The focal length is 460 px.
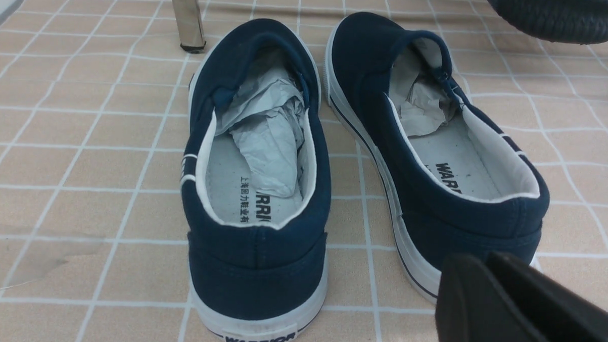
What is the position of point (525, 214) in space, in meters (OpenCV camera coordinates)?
(0.093, 0.018, 0.193)

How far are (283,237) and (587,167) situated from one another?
0.26 meters

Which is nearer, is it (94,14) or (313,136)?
(313,136)

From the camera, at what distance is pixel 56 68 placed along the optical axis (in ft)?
1.27

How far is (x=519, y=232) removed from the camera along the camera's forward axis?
0.20m

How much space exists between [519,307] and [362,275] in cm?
16.3

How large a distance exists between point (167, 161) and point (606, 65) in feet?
1.33

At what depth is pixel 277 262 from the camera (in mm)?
178

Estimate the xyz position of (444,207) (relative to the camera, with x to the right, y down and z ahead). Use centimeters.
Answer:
(6.4, 1.7, 20.9)

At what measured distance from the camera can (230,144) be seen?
284mm

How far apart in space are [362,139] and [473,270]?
0.23 meters

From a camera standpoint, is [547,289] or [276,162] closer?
[547,289]

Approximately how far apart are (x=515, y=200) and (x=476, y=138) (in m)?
0.08

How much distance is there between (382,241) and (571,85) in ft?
0.84

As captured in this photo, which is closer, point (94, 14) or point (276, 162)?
point (276, 162)

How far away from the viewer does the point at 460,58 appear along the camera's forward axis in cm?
42.8

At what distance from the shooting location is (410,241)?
240mm

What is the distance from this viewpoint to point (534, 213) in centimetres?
19.5

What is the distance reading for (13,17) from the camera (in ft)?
1.48

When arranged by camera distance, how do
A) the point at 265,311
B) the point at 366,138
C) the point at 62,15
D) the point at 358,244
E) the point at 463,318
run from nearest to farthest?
the point at 463,318, the point at 265,311, the point at 358,244, the point at 366,138, the point at 62,15

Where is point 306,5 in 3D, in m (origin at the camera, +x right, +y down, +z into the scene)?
(0.002, -0.180, 0.498)

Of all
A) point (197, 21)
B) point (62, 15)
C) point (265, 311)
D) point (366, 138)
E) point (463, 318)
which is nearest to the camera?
point (463, 318)

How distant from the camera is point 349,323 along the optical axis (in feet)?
0.76
